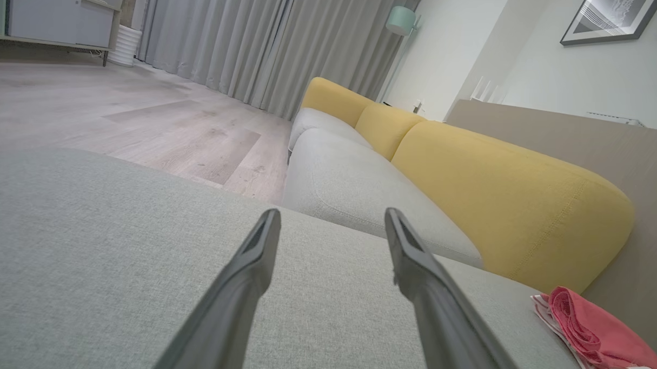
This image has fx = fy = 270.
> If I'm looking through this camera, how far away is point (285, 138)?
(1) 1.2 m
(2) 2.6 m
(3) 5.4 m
(2) 2.6 m
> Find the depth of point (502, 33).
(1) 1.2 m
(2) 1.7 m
(2) 1.7 m
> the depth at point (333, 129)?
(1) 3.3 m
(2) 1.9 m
(2) 1.9 m
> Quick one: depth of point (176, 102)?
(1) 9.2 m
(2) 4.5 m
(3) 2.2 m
(3) 2.2 m
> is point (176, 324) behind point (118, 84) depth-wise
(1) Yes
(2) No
(2) No
